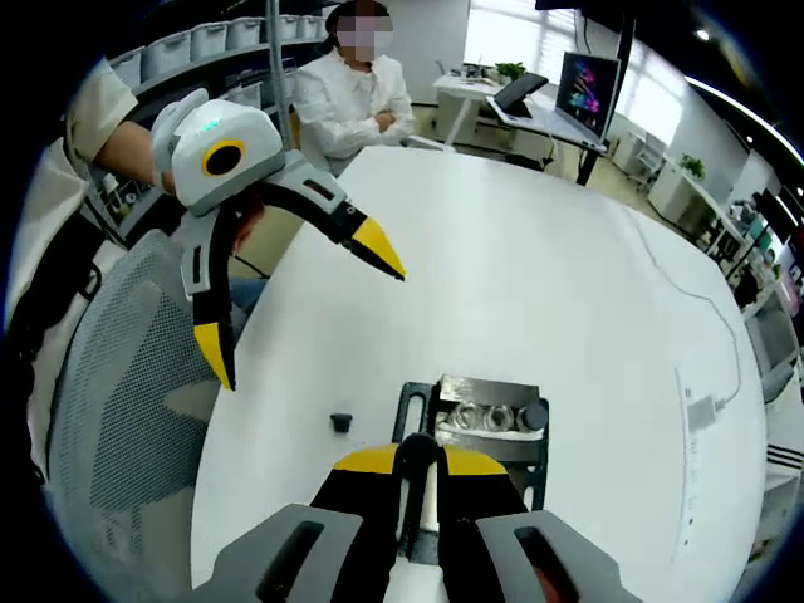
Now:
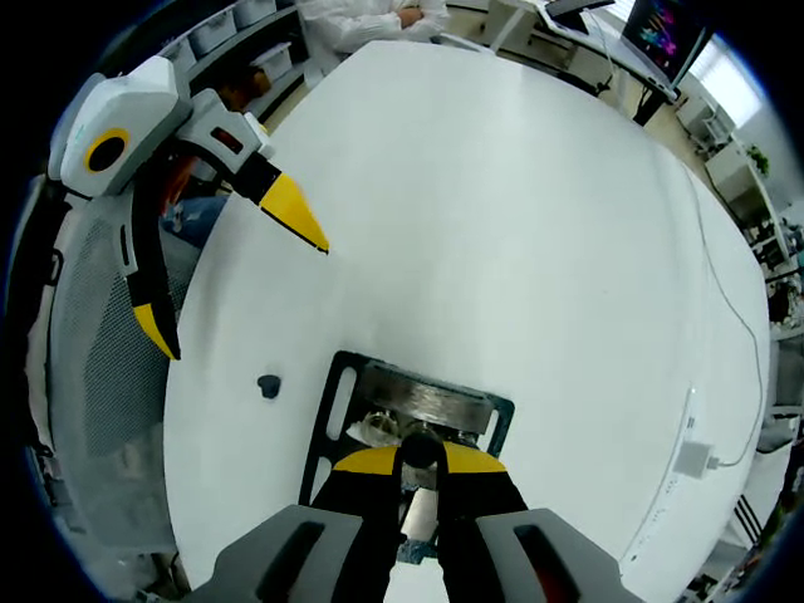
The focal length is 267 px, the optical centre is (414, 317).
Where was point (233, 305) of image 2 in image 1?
[291, 356]
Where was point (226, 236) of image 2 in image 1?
[276, 300]
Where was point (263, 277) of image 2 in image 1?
[321, 331]
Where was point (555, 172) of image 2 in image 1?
[529, 236]
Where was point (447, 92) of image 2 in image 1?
[438, 187]
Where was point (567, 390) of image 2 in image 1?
[582, 381]
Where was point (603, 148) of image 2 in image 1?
[558, 210]
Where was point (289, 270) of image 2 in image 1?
[347, 325]
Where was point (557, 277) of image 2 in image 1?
[549, 306]
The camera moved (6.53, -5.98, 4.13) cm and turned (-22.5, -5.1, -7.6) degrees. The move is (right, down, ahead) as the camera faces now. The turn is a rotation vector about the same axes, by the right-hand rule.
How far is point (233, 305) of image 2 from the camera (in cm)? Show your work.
In image 1: (291, 356)
Lens distortion: too large to triangulate
Depth ≈ 19.5 cm
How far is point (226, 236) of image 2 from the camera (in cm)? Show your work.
In image 1: (276, 300)
Lens distortion: too large to triangulate
Depth ≈ 20.6 cm
